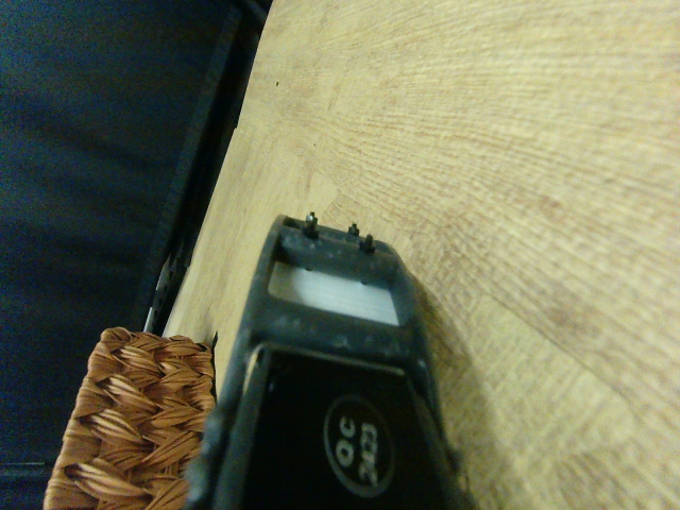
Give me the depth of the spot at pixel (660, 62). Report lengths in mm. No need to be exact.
62
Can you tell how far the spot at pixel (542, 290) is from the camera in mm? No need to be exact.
70
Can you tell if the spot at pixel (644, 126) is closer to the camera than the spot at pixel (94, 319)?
Yes
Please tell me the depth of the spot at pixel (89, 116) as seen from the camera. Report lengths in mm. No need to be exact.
424
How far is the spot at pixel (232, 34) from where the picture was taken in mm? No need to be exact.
465
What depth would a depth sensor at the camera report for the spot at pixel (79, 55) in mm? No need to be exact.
406
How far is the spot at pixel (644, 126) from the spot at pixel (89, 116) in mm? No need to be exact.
514
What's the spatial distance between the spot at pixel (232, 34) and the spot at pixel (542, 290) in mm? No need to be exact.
515
